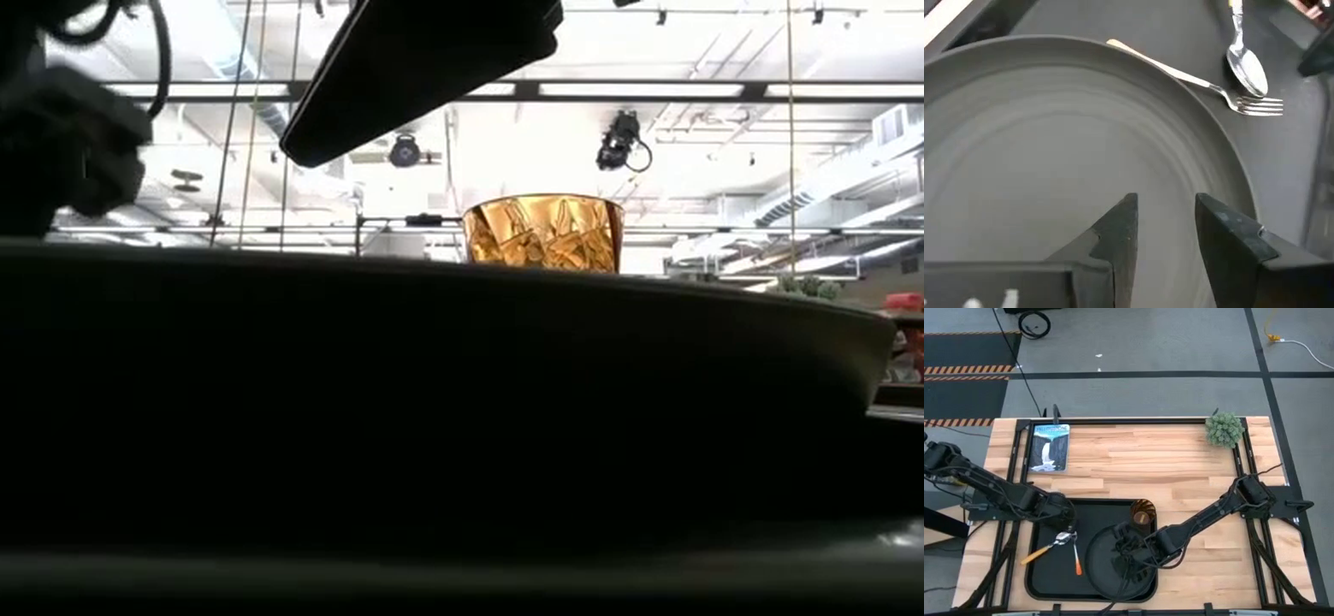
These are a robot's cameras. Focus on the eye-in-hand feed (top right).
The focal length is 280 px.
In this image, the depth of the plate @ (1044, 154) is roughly 0.188 meters.
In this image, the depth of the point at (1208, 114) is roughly 0.205 meters.
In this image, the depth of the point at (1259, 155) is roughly 0.261 meters.
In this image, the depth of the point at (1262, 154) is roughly 0.263 meters.
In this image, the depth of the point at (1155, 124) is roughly 0.214 meters.
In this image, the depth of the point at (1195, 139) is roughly 0.213 meters.
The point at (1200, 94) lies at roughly 0.255 meters from the camera.
